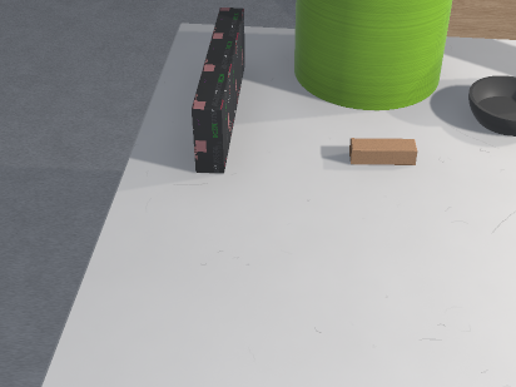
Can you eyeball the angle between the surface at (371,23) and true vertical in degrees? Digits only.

0

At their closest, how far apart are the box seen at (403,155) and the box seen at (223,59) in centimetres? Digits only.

9.4

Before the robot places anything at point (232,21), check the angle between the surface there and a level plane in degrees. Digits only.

1

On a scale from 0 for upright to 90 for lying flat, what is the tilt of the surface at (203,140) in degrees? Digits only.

0

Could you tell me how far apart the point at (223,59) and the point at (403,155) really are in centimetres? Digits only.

15.8

